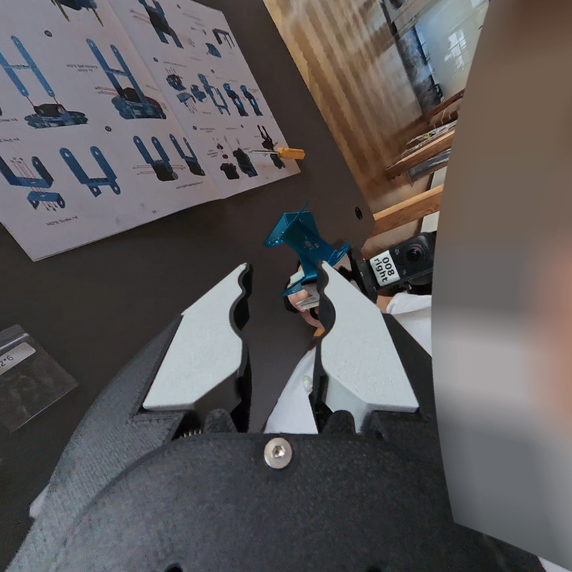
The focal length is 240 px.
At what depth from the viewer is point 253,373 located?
30.3cm

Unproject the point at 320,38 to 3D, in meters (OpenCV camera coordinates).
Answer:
(0.495, -3.522, 3.420)

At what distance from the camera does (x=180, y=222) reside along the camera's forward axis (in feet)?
0.913

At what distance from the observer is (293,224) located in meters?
0.185

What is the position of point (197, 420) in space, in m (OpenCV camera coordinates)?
(-0.024, 0.036, 0.065)

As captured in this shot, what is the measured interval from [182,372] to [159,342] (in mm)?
18

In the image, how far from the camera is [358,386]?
0.067m

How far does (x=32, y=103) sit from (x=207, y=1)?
0.366 metres

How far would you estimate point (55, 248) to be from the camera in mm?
198

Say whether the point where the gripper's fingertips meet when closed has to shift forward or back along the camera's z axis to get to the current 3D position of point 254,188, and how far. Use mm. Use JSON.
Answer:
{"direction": "forward", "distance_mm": 221}

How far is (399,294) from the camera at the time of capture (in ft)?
1.389

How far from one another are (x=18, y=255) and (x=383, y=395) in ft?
0.866

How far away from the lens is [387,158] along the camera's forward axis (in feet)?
15.024

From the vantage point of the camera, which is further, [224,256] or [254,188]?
[254,188]

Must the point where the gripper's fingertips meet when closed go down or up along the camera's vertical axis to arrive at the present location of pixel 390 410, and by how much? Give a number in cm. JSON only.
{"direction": "down", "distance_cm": 4.6}

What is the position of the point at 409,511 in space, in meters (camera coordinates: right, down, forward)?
(0.022, 0.040, 0.042)

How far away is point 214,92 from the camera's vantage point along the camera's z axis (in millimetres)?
356

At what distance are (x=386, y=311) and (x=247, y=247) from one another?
25.7 cm

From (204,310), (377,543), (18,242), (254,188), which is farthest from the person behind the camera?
(254,188)

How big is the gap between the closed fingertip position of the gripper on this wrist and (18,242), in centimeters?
20.8

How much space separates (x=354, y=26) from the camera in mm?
4641

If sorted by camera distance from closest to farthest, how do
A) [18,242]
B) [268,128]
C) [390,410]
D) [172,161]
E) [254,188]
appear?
[390,410], [18,242], [172,161], [254,188], [268,128]

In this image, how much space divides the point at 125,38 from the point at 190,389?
0.400m

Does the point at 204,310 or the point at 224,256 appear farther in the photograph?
the point at 224,256

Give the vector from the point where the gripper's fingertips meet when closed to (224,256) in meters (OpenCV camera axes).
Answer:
(-0.079, -0.024, 0.157)

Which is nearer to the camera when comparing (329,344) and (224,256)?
(329,344)

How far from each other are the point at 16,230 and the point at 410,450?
0.281 metres
